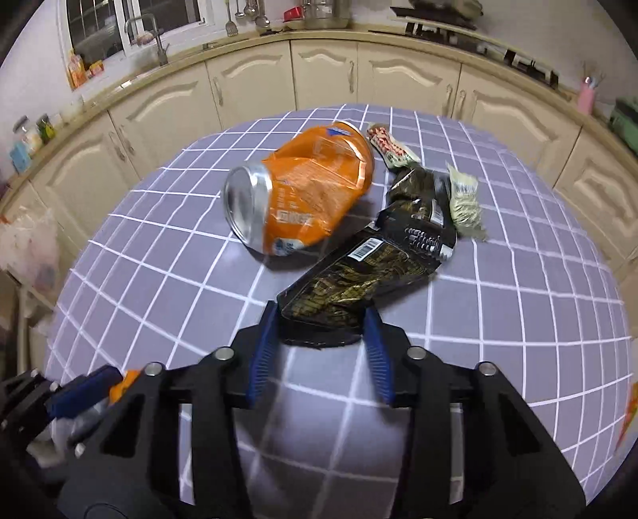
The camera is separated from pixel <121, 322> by 12.3 centimeters.
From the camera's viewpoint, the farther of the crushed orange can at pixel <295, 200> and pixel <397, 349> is the crushed orange can at pixel <295, 200>.
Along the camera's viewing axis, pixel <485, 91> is 49.4 centimeters out.
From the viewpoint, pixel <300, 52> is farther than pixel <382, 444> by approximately 80.7 centimeters.
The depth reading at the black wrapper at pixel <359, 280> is 11.9 centimeters.
